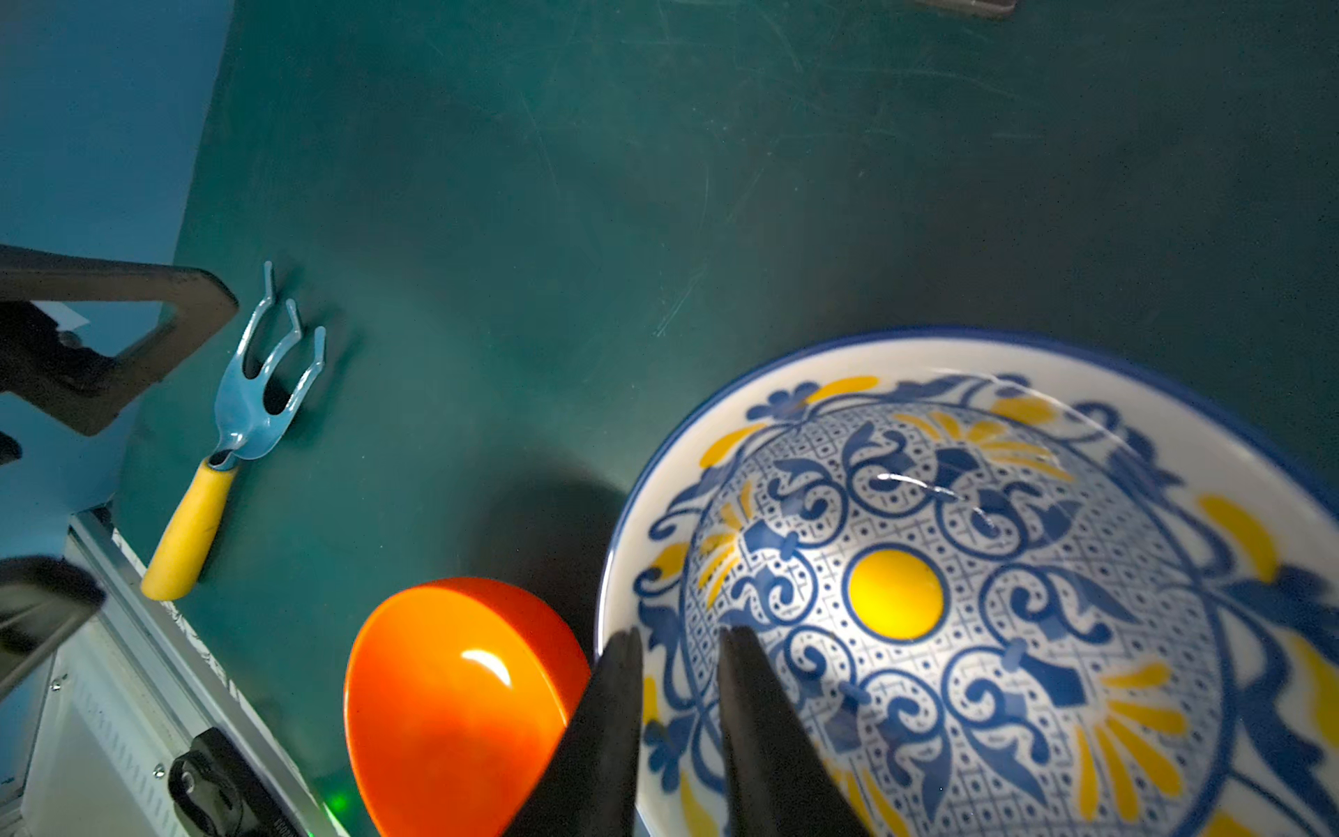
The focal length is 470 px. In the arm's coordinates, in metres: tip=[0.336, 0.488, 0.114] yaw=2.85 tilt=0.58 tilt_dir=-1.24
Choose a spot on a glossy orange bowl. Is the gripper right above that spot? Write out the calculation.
Glossy orange bowl: at (467, 675)
Going straight down, the gripper lands at: (769, 541)
Offset right in the picture ≈ -0.131 m
Offset up in the picture ≈ -0.065 m
Picture right, in the arm's axes = (cos(yaw), sin(yaw)) = (cos(2.85), sin(2.85)) = (-0.958, 0.287)
Picture up, in the arm's axes = (-sin(yaw), cos(yaw)) = (-0.287, -0.958)
Move = offset right · picture right + offset up · picture up = -0.131 · (-0.958, 0.287) + (-0.065) · (-0.287, -0.958) = (0.144, 0.025) m
Target = tip + move = (0.336, 0.488) + (0.144, 0.025) = (0.480, 0.513) m
Length of the move = √(0.144² + 0.025²) = 0.146 m
Lined up (within 0.02 m)? 0.146 ≥ 0.02, so no
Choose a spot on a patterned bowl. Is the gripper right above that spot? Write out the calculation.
Patterned bowl: at (1020, 562)
Going straight down, the gripper lands at: (769, 541)
Offset right in the picture ≈ 0.068 m
Offset up in the picture ≈ 0.015 m (measured parallel to the ground, though from here the point appears below the landing spot)
Picture right, in the arm's axes = (cos(yaw), sin(yaw)) = (cos(2.85), sin(2.85)) = (-0.958, 0.287)
Picture up, in the arm's axes = (-sin(yaw), cos(yaw)) = (-0.287, -0.958)
Move = offset right · picture right + offset up · picture up = 0.068 · (-0.958, 0.287) + 0.015 · (-0.287, -0.958) = (-0.069, 0.005) m
Target = tip + move = (0.336, 0.488) + (-0.069, 0.005) = (0.267, 0.493) m
Length of the move = √((-0.069)² + 0.005²) = 0.069 m
Lined up (within 0.02 m)? 0.069 ≥ 0.02, so no
